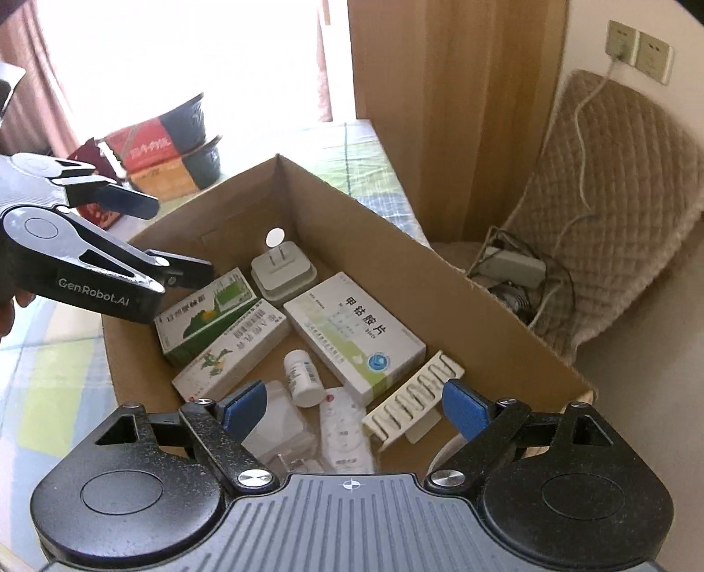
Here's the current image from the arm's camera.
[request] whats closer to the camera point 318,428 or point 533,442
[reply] point 533,442
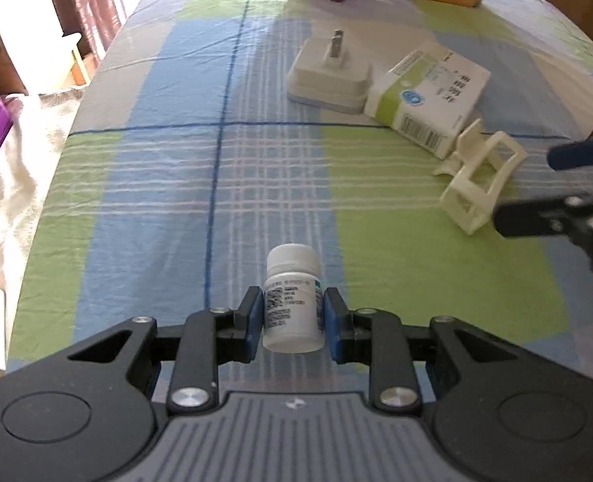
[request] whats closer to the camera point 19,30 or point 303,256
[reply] point 303,256
